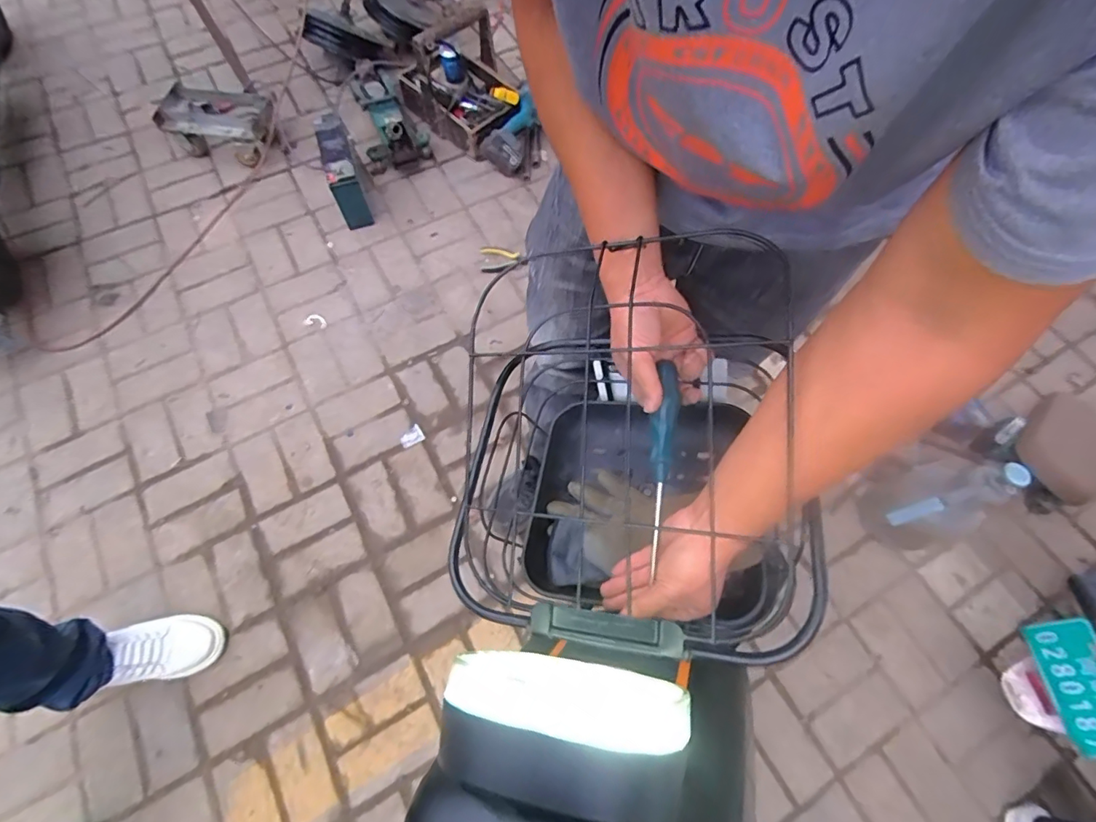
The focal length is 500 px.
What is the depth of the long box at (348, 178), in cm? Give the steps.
Edges: (324, 113), (363, 228)
Physical span: about 32.5 cm
Span in pixels = sqrt((363 - 324)^2 + (228 - 113)^2) = 121 px
Distance = focal length * physical span / span in pixels = 500 * 32.5 / 121 = 134.3 cm
